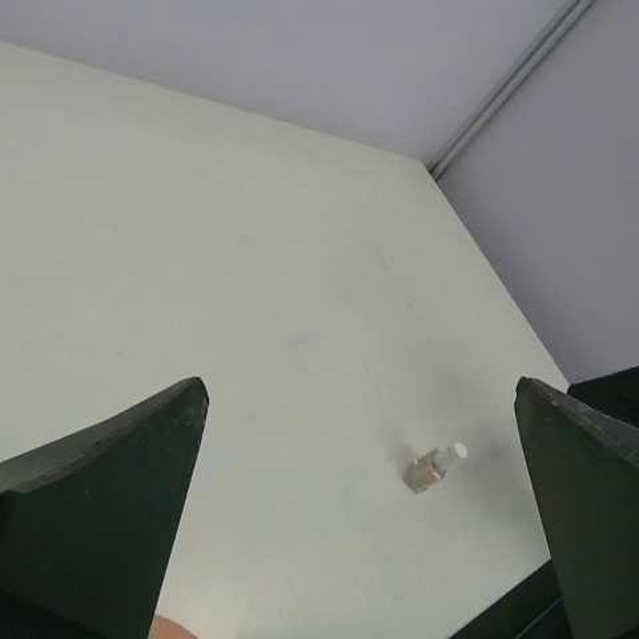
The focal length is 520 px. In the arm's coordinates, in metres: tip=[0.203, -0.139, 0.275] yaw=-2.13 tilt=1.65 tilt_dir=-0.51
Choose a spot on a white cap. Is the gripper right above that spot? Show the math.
White cap: pixel (455, 453)
Going straight down, the gripper lands at: (115, 617)
Error right in the image: about 0.243 m
Error up in the image: about 0.165 m
Image right, in the arm's axes = (cos(yaw), sin(yaw)) = (cos(-2.13), sin(-2.13)) = (-0.531, -0.848)
Image up, in the arm's axes = (-sin(yaw), cos(yaw)) = (0.848, -0.531)
Move = error right * image right + error up * image up = 0.243 * (-0.531, -0.848) + 0.165 * (0.848, -0.531) = (0.011, -0.294) m
New position = tip + move = (0.203, -0.139) + (0.011, -0.294) = (0.214, -0.433) m
Distance to move = sqrt(0.011^2 + (-0.294)^2) = 0.294 m
Lined up (within 0.02 m)? 0.294 >= 0.02, so no
